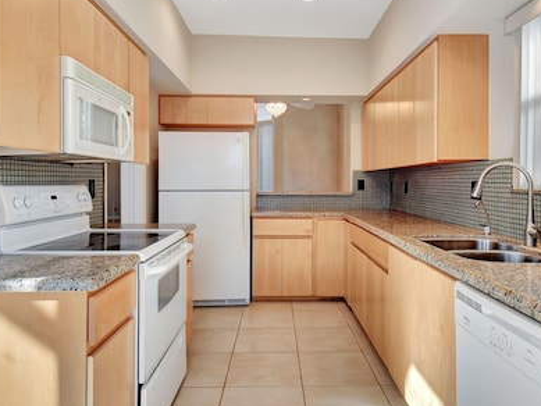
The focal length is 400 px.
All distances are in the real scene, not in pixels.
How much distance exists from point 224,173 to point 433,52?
6.50 feet

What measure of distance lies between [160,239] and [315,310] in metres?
1.98

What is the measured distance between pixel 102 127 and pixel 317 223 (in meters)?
2.35

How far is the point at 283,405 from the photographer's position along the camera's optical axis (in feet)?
6.90

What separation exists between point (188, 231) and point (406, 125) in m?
1.68

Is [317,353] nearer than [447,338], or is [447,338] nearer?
[447,338]

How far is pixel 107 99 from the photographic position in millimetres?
1901

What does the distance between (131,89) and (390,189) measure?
2.84 meters

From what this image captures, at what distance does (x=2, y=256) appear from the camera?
160 centimetres

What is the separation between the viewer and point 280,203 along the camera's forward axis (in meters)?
4.29

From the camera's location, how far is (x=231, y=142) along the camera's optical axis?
359 centimetres

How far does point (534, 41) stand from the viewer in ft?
6.40

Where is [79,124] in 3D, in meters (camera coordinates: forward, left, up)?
(1.65, 0.76, 0.32)

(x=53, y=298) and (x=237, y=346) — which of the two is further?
(x=237, y=346)

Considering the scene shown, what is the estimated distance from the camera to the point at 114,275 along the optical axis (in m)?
1.41

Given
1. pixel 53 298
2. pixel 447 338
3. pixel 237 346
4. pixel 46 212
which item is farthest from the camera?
pixel 237 346

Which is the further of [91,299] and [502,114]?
[502,114]

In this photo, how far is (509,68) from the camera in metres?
2.16

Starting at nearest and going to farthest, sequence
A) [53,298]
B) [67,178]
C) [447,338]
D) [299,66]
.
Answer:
[53,298], [447,338], [67,178], [299,66]

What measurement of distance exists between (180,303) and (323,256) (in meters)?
1.82

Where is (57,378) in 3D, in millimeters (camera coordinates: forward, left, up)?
(1237, 631, -525)

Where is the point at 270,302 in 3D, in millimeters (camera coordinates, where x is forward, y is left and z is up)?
(3848, -12, -953)

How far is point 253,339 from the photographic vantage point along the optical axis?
9.70 ft
